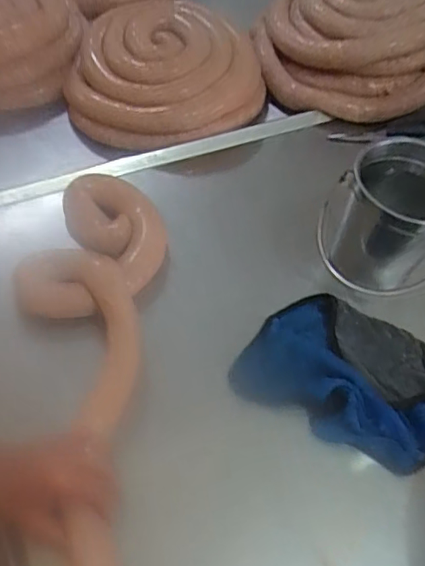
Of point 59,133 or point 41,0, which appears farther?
point 41,0

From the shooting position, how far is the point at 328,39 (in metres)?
0.854

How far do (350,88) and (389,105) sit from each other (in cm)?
6.6

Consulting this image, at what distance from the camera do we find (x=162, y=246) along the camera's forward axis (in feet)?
2.133

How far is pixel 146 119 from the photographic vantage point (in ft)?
2.545

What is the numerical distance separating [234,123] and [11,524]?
67.3 centimetres

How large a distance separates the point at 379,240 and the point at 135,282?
0.297 m

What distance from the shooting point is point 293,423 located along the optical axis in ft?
1.777

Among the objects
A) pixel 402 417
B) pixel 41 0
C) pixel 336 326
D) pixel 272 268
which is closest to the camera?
pixel 402 417

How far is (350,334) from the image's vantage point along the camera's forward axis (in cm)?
61.1

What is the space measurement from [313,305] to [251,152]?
0.986 feet

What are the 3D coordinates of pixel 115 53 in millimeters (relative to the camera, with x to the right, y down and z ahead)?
(-151, -340, 828)

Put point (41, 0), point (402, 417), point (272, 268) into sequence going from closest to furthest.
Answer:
1. point (402, 417)
2. point (272, 268)
3. point (41, 0)

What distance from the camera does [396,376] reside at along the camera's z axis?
0.572m

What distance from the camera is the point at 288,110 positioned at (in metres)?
0.884

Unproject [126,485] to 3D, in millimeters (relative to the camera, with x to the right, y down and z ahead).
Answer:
(-102, 241, 553)

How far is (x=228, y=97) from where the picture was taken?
2.618 feet

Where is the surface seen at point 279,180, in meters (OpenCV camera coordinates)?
(0.102, -0.152, 0.825)

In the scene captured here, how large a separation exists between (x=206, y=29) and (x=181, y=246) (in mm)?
329

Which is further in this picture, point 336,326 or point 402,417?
point 336,326

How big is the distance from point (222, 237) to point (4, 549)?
1.800 feet

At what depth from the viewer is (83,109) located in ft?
2.686

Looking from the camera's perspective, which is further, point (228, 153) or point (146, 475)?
point (228, 153)
